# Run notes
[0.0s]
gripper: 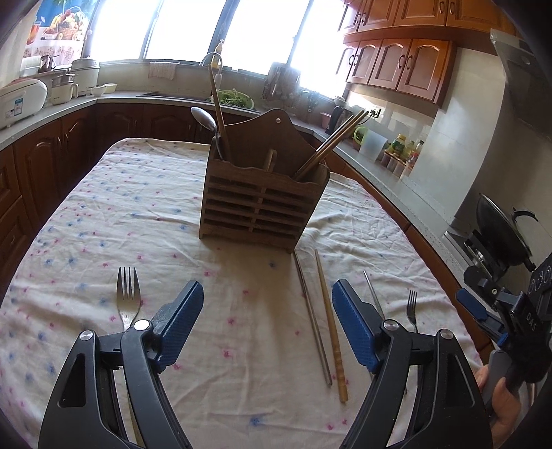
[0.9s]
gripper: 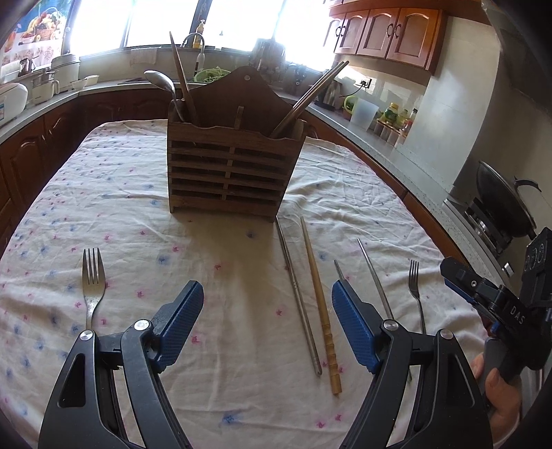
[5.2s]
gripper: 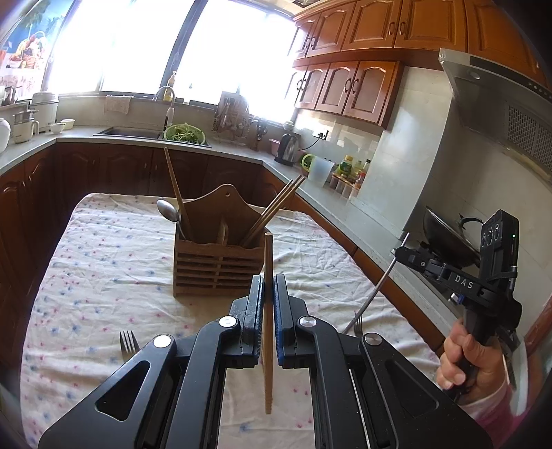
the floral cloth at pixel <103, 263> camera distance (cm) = 31.2
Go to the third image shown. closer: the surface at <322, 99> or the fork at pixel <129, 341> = fork at pixel <129, 341>
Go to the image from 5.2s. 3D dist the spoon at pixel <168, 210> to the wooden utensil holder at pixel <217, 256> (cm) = 10.2
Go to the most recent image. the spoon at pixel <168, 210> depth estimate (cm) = 24.4
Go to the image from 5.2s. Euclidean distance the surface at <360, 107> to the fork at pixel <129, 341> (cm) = 133.5
